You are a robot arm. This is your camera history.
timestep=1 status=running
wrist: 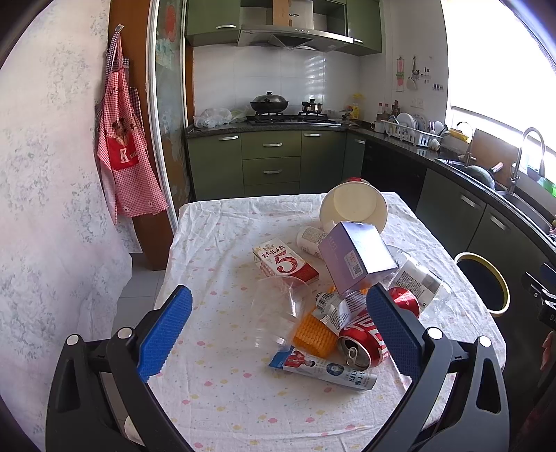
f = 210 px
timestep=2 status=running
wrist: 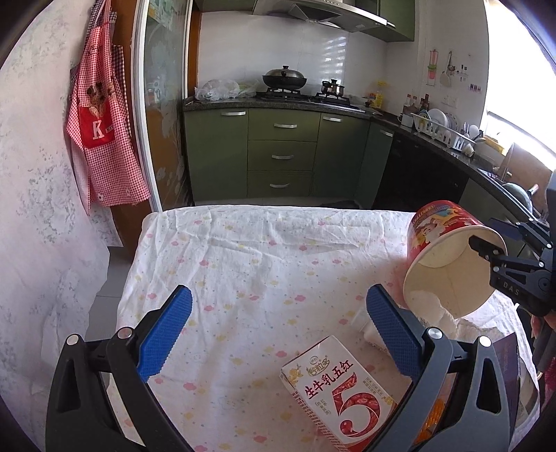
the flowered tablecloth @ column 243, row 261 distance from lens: 25.6 centimetres.
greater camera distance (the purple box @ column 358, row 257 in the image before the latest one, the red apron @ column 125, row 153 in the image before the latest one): The red apron.
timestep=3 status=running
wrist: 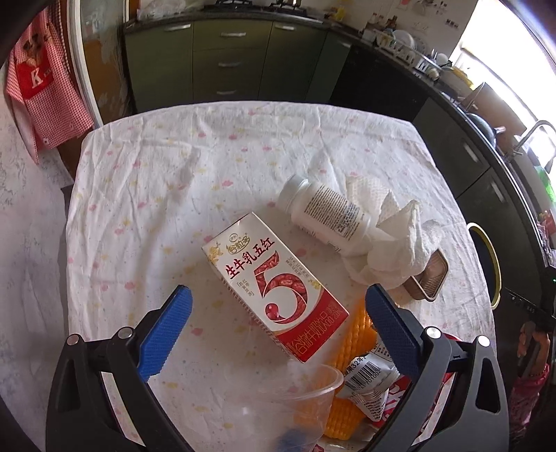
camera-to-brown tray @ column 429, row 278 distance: 19.9 centimetres.
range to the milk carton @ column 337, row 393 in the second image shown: 11.7 centimetres.
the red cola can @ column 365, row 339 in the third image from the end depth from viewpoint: 19.4 centimetres.
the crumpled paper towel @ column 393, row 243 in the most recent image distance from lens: 17.4 centimetres.
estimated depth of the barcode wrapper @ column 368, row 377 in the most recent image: 11.6 centimetres.
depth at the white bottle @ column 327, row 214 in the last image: 18.2 centimetres.
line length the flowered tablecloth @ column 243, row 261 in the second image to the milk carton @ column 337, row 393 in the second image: 18.1 centimetres.
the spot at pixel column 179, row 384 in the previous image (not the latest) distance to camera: 13.6 centimetres.
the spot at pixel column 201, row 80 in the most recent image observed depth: 106.3 centimetres.
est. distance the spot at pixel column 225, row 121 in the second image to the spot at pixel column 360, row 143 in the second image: 96.4 centimetres.
